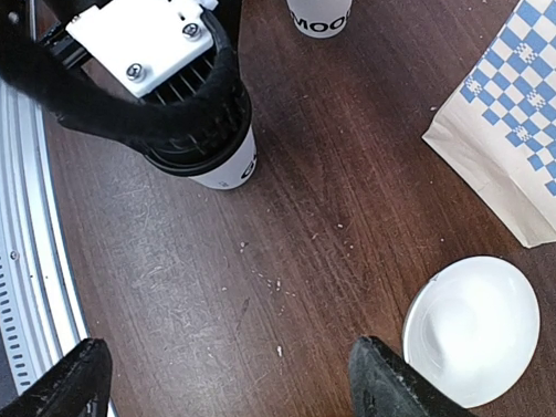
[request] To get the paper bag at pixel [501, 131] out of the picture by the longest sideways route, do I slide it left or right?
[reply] left
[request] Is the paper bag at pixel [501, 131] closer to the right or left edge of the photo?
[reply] right
